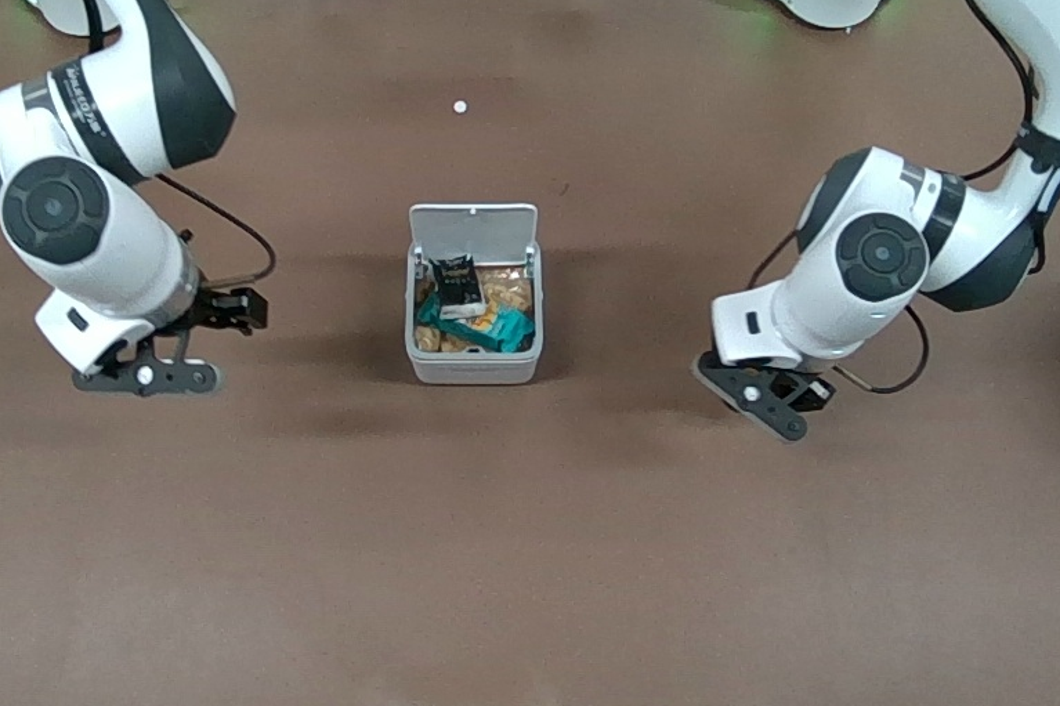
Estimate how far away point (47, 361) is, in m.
1.13
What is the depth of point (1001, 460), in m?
1.06
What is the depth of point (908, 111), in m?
1.24
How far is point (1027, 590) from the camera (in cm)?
101.4
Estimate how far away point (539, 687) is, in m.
0.98
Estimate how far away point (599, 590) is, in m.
1.02
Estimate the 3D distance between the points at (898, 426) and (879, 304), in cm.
46.5
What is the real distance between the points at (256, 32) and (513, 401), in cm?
65.0
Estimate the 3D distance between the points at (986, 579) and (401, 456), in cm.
67.2
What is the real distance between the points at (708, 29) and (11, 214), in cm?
101.2
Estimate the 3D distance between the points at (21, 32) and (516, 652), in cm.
108.4
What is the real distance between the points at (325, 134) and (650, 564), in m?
0.69
